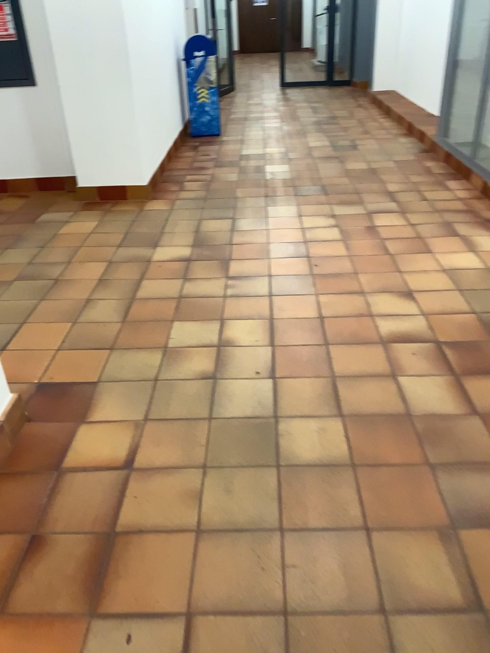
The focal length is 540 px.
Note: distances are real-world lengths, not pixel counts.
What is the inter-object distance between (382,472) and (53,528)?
3.42ft

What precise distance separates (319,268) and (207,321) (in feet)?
2.78

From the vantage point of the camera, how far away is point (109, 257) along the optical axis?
3.44 metres

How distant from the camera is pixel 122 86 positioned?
404 centimetres

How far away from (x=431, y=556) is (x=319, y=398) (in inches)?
29.6

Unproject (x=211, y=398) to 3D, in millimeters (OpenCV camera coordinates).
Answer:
(-127, 312, 2160)

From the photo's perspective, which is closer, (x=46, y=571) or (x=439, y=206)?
(x=46, y=571)

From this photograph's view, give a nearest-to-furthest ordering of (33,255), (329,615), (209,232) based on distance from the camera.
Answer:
(329,615) < (33,255) < (209,232)

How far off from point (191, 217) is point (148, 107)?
39.3 inches

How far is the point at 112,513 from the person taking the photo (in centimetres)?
167

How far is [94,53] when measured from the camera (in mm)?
3953

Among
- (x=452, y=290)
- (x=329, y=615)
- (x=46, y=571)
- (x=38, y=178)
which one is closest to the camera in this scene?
(x=329, y=615)

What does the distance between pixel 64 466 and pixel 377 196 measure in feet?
10.9

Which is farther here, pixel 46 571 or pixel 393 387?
pixel 393 387

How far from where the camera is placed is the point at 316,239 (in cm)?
356

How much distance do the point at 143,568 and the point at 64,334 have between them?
4.63 ft

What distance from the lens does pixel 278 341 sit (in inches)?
98.5

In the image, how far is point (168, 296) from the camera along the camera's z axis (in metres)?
2.95

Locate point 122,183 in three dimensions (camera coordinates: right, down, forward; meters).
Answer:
(-0.98, -1.09, 4.39)

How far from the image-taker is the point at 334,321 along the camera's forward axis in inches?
104

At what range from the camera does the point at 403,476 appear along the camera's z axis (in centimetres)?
175

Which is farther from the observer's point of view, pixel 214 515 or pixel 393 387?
pixel 393 387

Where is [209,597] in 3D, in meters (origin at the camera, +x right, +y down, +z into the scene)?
(-0.09, 0.72, 1.42)
